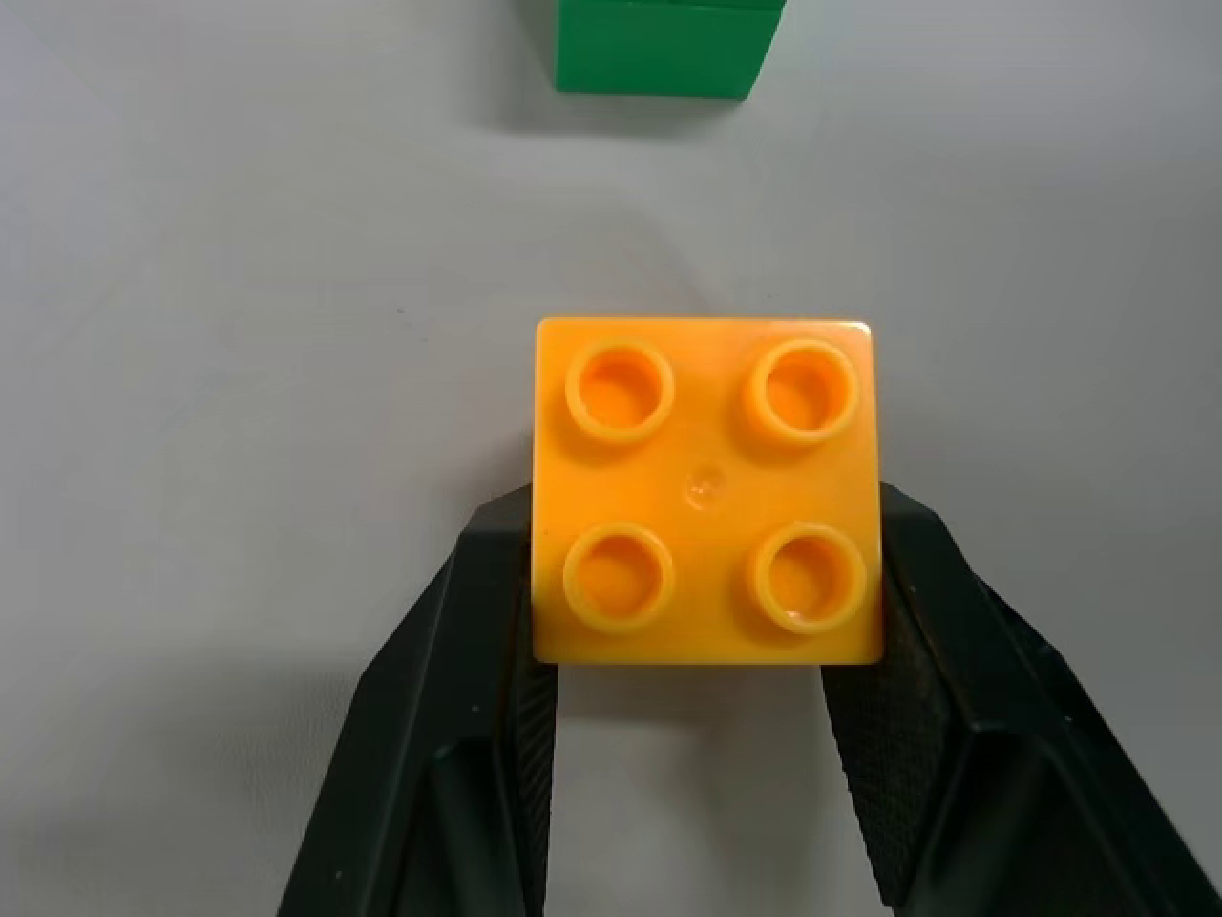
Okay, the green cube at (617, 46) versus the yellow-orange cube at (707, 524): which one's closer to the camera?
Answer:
The yellow-orange cube is closer.
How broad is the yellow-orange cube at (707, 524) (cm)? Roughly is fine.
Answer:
Approximately 3 centimetres.
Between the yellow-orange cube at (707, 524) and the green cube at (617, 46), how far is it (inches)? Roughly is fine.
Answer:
roughly 3 inches
